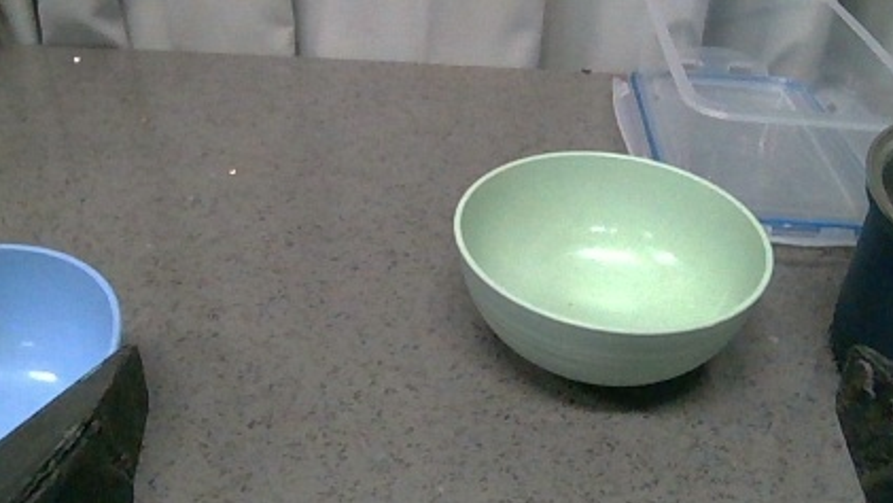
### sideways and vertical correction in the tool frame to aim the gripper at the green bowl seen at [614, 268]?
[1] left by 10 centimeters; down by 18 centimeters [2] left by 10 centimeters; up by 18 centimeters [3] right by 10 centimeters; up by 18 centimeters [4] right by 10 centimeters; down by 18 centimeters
4

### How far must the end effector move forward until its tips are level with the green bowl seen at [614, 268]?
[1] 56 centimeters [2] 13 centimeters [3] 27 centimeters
3

